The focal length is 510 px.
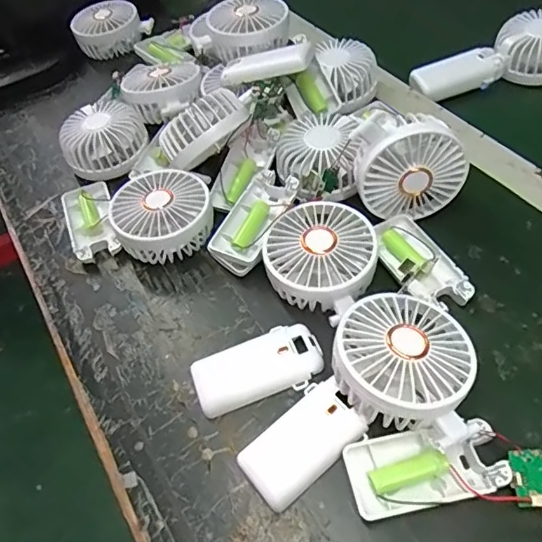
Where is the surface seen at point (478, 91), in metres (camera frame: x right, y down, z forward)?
(0.239, -0.208, 0.591)

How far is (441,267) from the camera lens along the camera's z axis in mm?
415

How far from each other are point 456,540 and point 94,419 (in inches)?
9.89

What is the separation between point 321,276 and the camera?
1.275 ft

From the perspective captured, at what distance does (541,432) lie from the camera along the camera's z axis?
0.336m

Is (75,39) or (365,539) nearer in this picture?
(365,539)

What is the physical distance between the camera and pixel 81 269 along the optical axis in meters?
0.462

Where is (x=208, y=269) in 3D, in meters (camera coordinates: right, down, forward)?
(-0.055, -0.002, 0.446)

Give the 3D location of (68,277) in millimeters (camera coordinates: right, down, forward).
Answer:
(-184, 6, 460)

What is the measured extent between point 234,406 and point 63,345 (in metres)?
0.158

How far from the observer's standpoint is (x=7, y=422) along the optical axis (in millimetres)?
1259

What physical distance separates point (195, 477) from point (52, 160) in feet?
1.301

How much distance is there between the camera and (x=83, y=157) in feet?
1.661

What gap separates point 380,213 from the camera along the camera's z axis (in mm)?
435

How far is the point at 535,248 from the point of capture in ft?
1.387

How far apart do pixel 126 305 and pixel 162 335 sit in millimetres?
48

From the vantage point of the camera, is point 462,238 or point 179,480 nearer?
point 179,480

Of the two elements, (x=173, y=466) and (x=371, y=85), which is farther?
(x=371, y=85)

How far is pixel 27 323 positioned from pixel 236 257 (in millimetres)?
1286

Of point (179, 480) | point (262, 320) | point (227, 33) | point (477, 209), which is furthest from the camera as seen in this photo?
point (227, 33)

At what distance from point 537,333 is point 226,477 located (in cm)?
24.3

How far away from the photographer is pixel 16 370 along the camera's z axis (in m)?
1.296

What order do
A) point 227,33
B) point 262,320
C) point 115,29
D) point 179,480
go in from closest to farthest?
point 179,480 < point 262,320 < point 227,33 < point 115,29
